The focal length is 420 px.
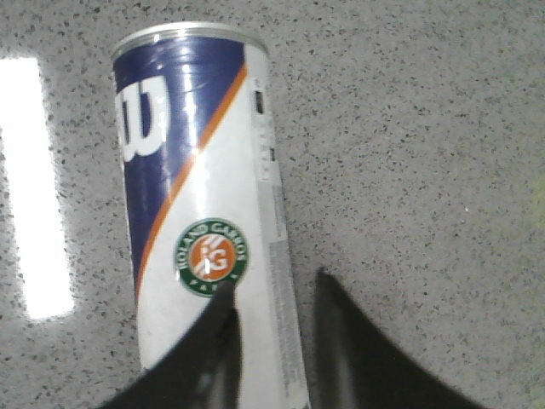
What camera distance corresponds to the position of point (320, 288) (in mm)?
101

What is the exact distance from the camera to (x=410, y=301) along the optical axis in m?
0.273

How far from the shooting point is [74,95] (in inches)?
8.81

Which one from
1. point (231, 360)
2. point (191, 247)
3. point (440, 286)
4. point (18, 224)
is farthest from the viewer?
point (440, 286)

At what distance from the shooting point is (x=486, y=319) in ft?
0.947

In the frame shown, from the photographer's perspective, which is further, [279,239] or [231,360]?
[279,239]

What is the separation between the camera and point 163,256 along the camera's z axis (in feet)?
0.447

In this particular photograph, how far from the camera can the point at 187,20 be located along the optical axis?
0.806ft

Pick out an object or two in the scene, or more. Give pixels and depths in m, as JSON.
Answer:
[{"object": "tennis can", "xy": [204, 170], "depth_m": 0.135}]

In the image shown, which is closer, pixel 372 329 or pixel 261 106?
pixel 372 329

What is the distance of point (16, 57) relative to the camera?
217 mm

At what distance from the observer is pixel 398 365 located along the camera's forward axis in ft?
0.232

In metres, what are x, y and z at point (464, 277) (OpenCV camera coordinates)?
(0.132, 0.056, 0.287)

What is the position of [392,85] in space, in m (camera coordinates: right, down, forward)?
(0.083, -0.074, 0.284)

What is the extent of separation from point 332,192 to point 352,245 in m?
0.036

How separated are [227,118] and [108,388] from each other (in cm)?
16.1

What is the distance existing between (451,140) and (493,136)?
37 mm

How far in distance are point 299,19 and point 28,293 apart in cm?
21.9
